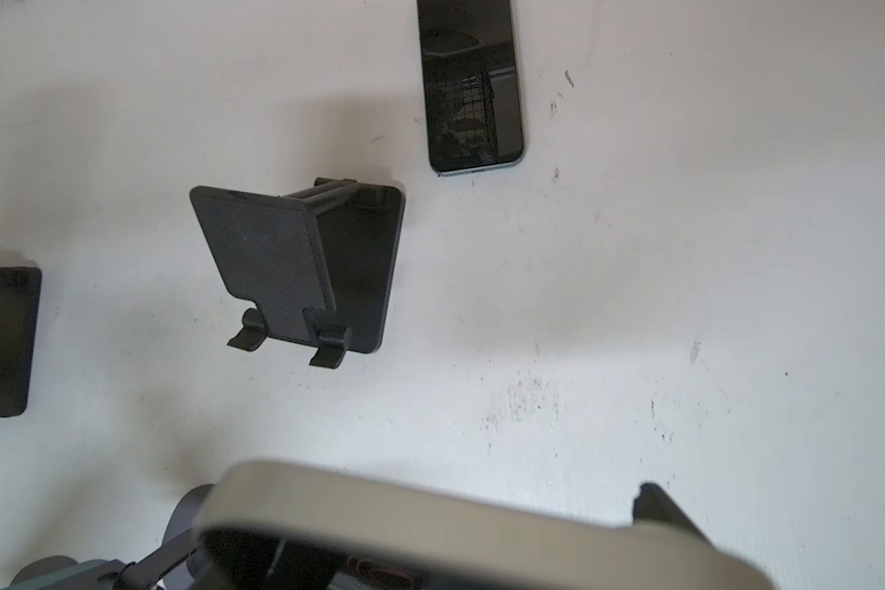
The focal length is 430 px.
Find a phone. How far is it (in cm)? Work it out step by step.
Position in the image: (473, 113)
Opposite edges: (422, 72), (516, 63)
Size in the image = √((516 − 422)² + (72 − 63)²) = 94 px
Actual size ≈ 7.1 cm
Depth = focal length × actual size ÷ size in the image = 430 × 7.1 ÷ 94 = 32.5 cm
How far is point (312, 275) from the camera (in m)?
0.227
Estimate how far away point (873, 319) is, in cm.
27.1
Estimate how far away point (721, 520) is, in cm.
26.8
